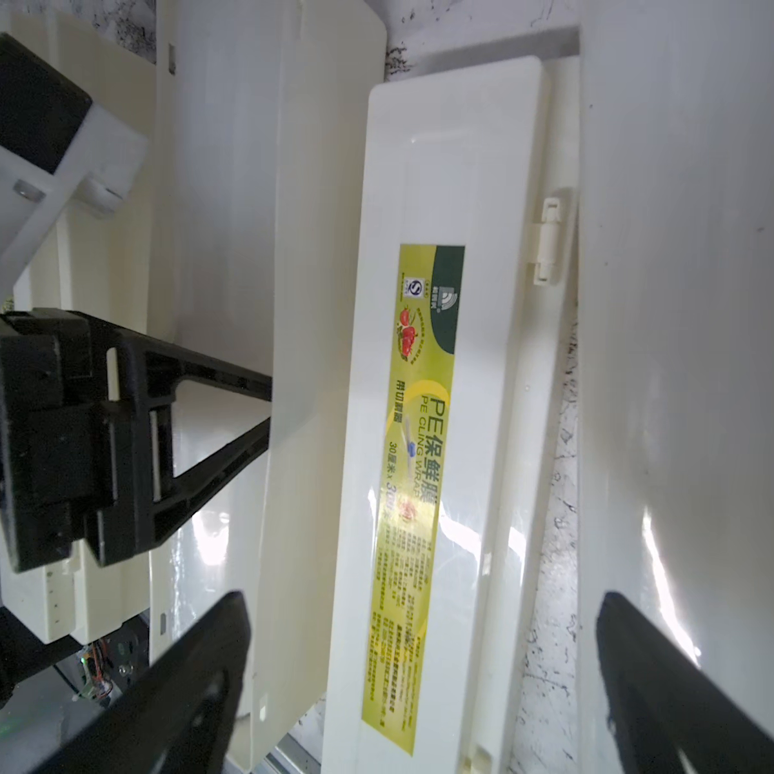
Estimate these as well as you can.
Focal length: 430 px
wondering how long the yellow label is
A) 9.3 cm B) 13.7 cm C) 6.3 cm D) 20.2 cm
D) 20.2 cm
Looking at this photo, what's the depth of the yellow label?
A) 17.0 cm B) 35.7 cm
A) 17.0 cm
